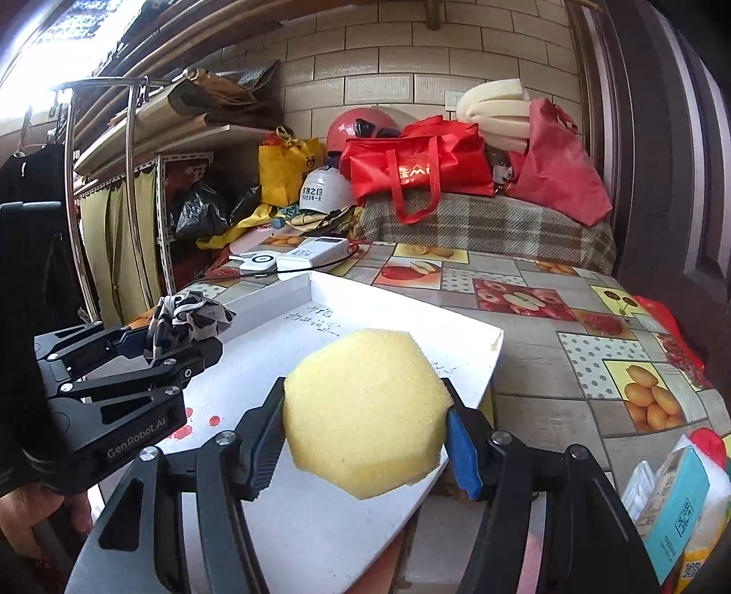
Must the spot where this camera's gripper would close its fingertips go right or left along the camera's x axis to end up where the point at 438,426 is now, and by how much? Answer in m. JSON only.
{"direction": "right", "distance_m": 0.026}

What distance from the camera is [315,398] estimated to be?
0.317 ft

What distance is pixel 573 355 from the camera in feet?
0.84

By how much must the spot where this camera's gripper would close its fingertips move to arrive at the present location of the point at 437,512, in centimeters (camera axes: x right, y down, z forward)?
(4.3, 8.3, 0.1)

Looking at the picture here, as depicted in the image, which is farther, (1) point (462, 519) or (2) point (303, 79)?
(2) point (303, 79)

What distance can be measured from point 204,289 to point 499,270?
52.8 cm

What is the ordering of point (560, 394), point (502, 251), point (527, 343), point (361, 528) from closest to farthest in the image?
point (361, 528)
point (560, 394)
point (527, 343)
point (502, 251)

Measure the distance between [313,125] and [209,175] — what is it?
46.5cm

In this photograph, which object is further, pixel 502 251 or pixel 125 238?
pixel 125 238

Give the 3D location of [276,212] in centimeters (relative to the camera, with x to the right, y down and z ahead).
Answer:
(-30.6, -34.8, 93.6)

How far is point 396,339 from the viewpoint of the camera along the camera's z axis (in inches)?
4.48

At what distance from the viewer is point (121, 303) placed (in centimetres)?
108.1

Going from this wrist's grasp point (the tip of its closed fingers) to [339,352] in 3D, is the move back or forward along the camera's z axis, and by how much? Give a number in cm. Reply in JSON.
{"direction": "back", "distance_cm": 2.0}

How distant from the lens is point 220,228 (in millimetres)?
883

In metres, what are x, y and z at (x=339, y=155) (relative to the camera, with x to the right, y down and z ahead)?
(-0.070, -0.484, 0.785)

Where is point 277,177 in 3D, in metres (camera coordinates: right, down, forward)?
(-0.281, -0.436, 0.830)

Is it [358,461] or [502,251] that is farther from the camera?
[502,251]

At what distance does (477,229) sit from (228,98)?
929 millimetres

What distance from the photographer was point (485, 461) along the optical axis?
0.220ft

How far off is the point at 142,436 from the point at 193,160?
3.954ft

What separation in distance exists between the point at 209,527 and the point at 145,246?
3.873 feet

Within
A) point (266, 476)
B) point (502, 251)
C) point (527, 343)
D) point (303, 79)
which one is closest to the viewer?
point (266, 476)

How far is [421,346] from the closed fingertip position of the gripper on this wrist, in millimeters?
160

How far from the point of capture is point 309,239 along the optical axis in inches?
25.71

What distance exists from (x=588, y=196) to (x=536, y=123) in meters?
0.23

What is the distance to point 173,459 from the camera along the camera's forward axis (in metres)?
0.06

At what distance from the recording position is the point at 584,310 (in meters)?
0.34
